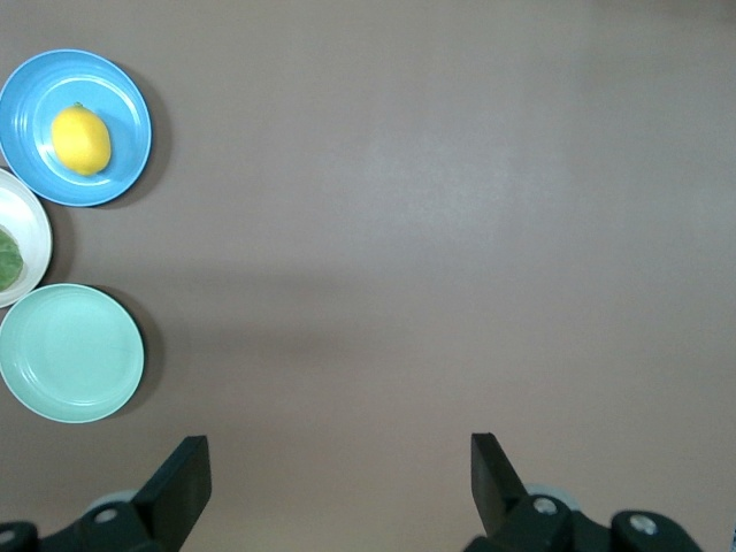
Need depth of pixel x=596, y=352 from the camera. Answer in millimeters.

It's about 650 mm away.

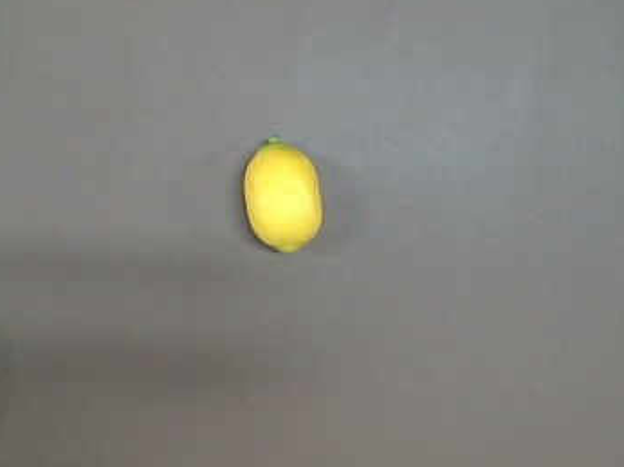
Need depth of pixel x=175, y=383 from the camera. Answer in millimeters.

It's about 607 mm away.

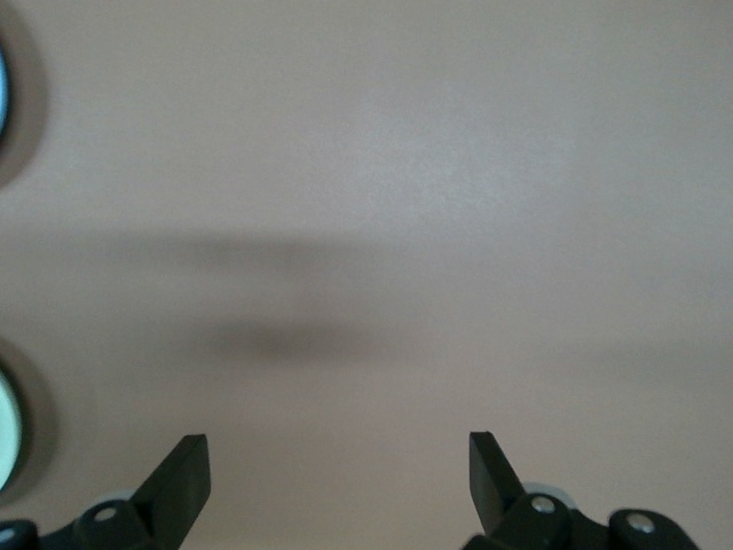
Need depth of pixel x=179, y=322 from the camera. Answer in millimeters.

It's about 412 mm away.

